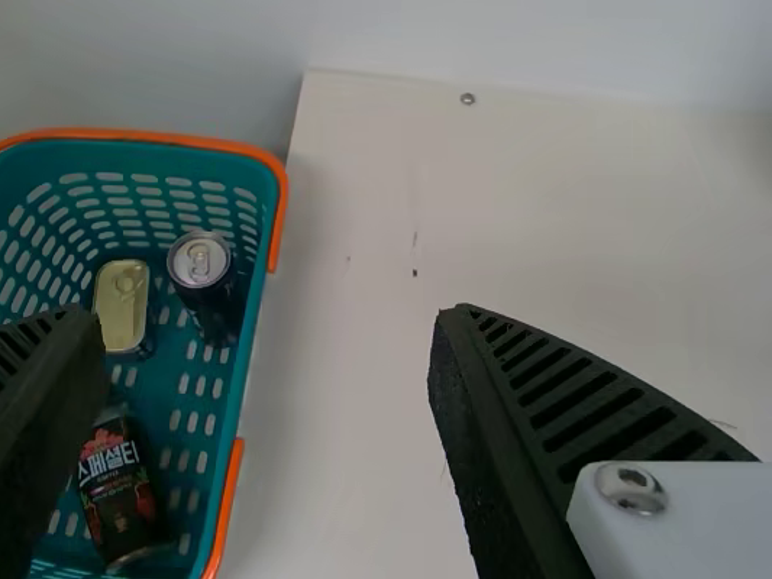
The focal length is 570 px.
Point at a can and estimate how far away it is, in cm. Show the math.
Pixel: (200, 259)
Opposite edges: (178, 294), (235, 282)
Apparent size = sqrt((235 - 178)^2 + (294 - 282)^2) = 58 px
Physical size ≈ 4.9 cm
Depth = focal length * physical size / apparent size = 570 * 4.9 / 58 = 48.2 cm
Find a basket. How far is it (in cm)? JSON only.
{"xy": [68, 201], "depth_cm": 55.8}
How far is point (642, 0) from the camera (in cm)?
47.2
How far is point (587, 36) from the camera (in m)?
0.509
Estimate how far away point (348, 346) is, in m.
0.457
